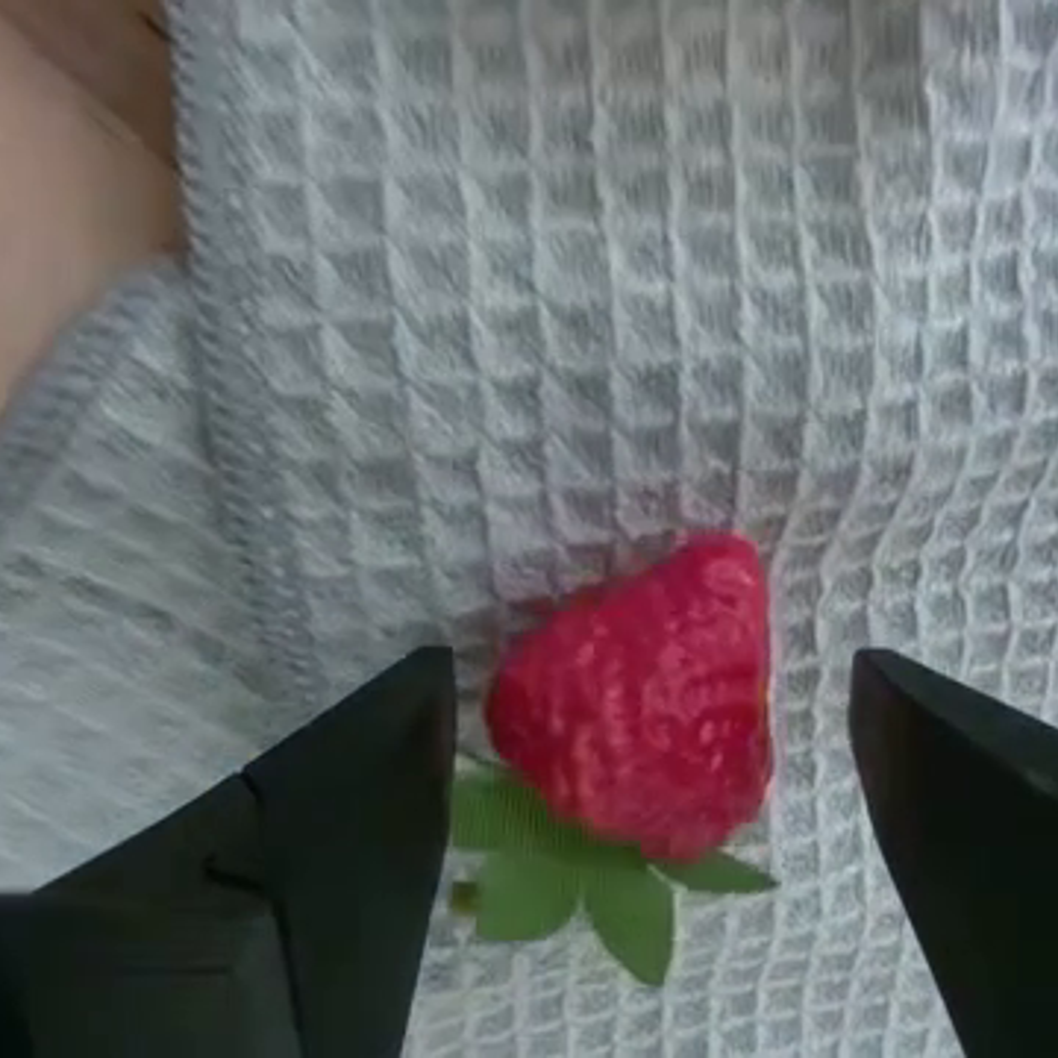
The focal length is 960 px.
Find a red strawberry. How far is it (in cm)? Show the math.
Position in the image: (630, 695)
Endpoints: (595, 591), (723, 840)
Size in the image = sqrt((723 - 595)^2 + (840 - 591)^2) = 280 px
Real size ≈ 3.6 cm
Distance from the camera = focal length * real size / size in the image = 960 * 3.6 / 280 = 12.3 cm
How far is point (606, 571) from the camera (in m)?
0.12
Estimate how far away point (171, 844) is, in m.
0.06
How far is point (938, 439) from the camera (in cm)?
12.5
